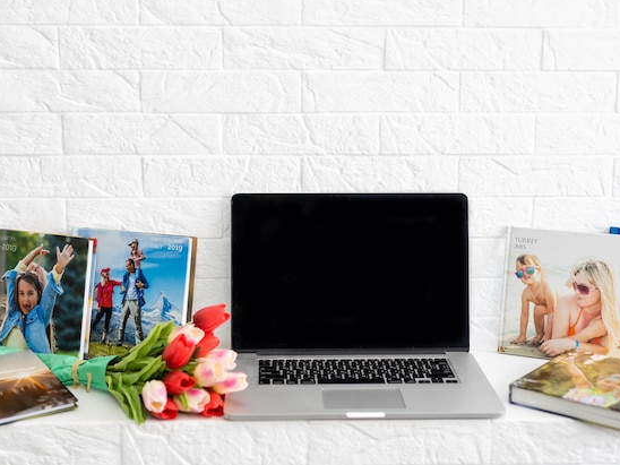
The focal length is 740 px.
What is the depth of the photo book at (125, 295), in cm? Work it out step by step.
Opposite edges: (122, 230), (122, 354)
Physical span ≈ 23.6 cm
Apparent span = 354 − 230 = 124 px
Depth = focal length × physical span / apparent span = 740 × 23.6 / 124 = 140.8 cm
